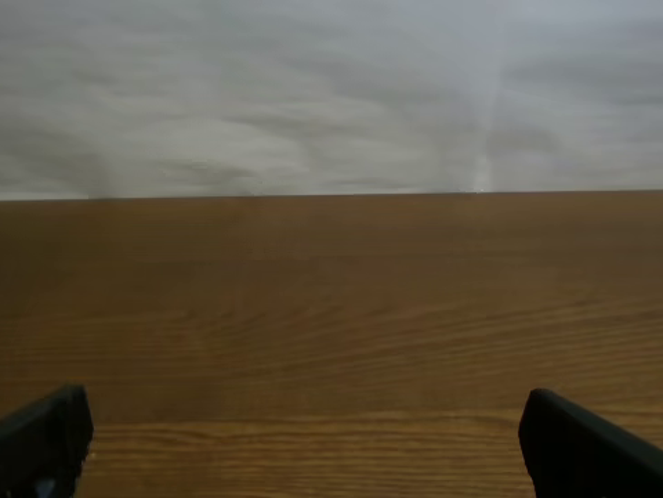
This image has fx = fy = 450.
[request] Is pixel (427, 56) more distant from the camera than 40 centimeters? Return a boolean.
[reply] True
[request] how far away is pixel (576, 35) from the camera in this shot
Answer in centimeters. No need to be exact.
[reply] 57 centimeters.
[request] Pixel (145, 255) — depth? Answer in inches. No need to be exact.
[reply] 19 inches.
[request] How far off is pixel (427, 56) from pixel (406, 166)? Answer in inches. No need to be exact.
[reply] 6 inches.
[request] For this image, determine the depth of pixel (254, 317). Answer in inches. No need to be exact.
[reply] 16 inches.
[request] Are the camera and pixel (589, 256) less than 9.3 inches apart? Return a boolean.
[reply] False
